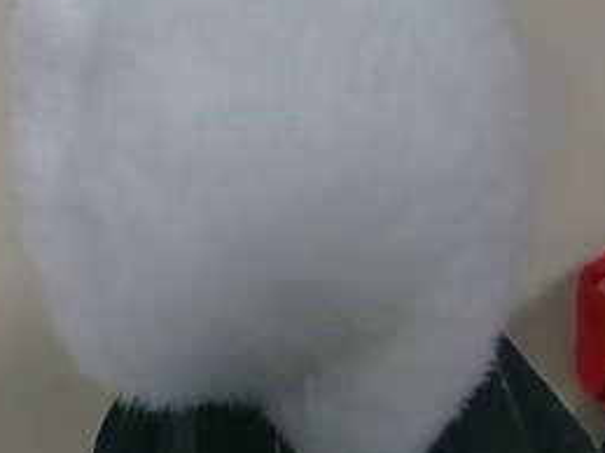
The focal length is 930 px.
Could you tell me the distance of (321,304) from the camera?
0.202 feet

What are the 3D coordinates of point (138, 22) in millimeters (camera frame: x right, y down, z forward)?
(-11, -13, 59)

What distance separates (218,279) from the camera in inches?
2.37

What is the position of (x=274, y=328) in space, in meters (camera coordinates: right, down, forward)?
(-0.002, 0.007, 0.062)

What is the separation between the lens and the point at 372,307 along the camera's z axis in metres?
0.062

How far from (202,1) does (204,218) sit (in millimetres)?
14

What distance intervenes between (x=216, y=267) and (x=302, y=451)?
1.5cm

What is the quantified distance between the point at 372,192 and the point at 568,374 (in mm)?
108

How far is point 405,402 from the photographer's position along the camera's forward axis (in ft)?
0.212

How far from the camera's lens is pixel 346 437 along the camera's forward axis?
0.064 metres

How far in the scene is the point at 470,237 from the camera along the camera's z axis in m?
0.064

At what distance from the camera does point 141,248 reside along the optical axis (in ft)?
0.196

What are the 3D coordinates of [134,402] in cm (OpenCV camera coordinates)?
(-1.2, 1.3, 6.5)

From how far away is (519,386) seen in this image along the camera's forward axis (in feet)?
0.233

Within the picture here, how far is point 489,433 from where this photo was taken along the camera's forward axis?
66mm
